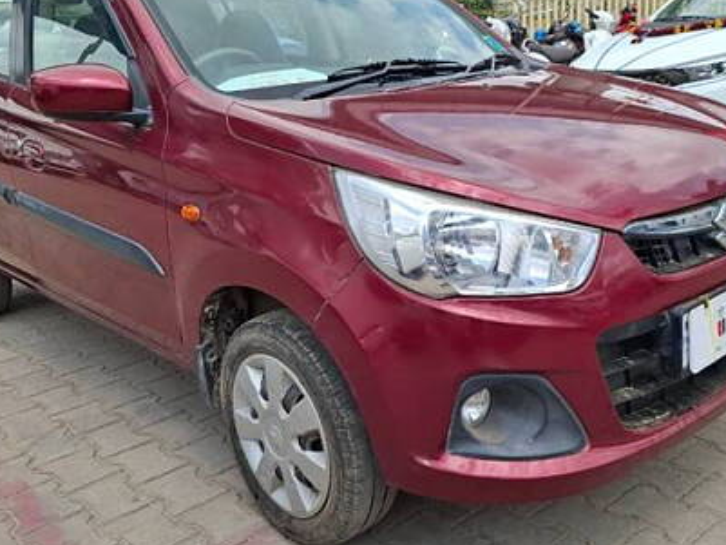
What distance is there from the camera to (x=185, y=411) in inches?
131

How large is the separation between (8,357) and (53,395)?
0.58 meters

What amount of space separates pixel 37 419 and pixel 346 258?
195cm

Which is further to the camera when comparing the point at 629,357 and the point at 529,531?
the point at 529,531

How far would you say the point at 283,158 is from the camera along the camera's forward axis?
2.16 meters

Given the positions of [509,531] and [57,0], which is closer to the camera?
[509,531]

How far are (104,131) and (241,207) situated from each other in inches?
30.1

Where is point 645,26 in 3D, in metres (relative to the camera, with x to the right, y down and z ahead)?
(2.41, -2.10, 7.08)

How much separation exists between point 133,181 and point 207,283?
48 centimetres

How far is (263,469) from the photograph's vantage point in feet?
8.06

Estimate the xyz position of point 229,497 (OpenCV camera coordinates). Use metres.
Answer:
(-0.42, 0.71, 2.74)

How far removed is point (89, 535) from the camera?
2.61 meters

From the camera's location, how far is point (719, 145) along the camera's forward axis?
2.36m

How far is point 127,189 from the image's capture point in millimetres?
2705

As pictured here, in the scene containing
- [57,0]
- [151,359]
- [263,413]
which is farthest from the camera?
[151,359]

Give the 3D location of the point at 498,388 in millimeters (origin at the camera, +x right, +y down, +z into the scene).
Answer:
(311, 264, 1950)

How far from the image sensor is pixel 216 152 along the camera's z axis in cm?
233

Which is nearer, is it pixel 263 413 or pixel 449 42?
pixel 263 413

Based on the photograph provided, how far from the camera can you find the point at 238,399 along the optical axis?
2.46m

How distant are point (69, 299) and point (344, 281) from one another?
1.77 m

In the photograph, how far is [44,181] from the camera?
126 inches

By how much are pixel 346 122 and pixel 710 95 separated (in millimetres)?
4714

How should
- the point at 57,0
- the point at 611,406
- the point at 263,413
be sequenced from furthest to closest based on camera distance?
1. the point at 57,0
2. the point at 263,413
3. the point at 611,406
